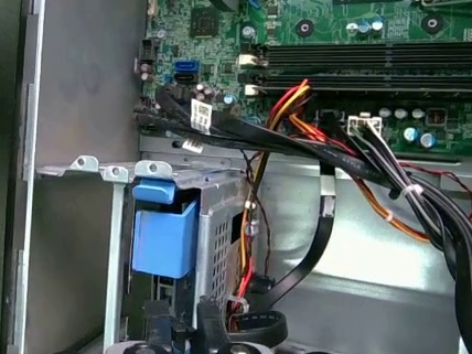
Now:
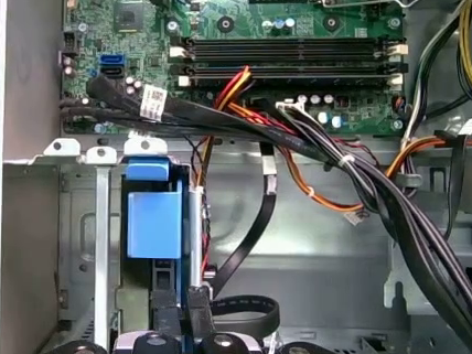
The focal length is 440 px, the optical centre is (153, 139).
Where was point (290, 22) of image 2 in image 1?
[378, 25]
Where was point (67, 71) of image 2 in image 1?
[143, 77]
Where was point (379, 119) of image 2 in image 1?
out of view
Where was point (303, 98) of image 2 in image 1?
[386, 112]
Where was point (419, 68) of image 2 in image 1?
out of view
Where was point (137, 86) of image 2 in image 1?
[207, 93]
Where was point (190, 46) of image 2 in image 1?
[261, 53]
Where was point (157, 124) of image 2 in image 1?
[207, 136]
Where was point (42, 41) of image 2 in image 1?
[116, 51]
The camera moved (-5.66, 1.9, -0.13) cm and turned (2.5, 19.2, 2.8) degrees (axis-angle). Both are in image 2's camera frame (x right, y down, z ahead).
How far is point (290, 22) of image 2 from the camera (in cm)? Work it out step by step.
Same point in image 1: (378, 25)
Lens distortion: small
Without the rotation = (378, 25) rotated by (-2.5, -19.2, -2.8) degrees = (208, 49)
Parallax in x = 208 - 290 = -82 px
Pixels from centre = 208 - 153 = 55 px
Depth = (focal length * move right - pixels from centre * move ahead) / parallax = (440 * (-5.66) - 55 * (-0.13)) / (-82) = (-2490.4 - (-7.15)) / (-82) = -2483.25 / (-82) = 30.3 cm
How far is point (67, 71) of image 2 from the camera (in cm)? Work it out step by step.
Same point in image 1: (143, 77)
Lens distortion: small
Without the rotation = (143, 77) rotated by (-2.5, -19.2, -2.8) degrees = (-14, 97)
Parallax in x = -14 - 67 = -81 px
Pixels from centre = -14 - 153 = -167 px
Depth = (focal length * move right - pixels from centre * move ahead) / parallax = (440 * (-5.66) - (-167) * (-0.13)) / (-81) = (-2490.4 - 21.71) / (-81) = -2512.11 / (-81) = 31.0 cm
